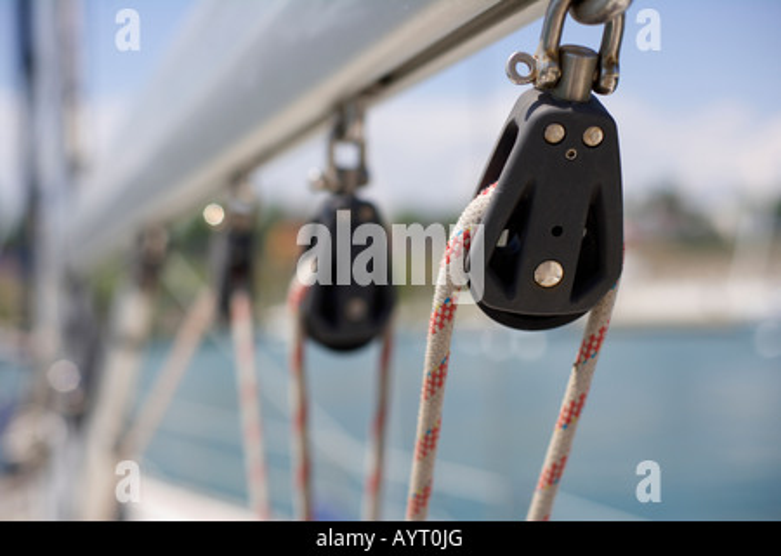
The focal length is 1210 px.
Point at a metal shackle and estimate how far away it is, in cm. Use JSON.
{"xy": [347, 136], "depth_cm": 64.4}
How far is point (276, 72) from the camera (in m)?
0.65
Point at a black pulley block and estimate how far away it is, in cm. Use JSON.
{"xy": [551, 214], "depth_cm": 47.6}
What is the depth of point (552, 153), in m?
0.47
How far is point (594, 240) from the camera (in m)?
0.49
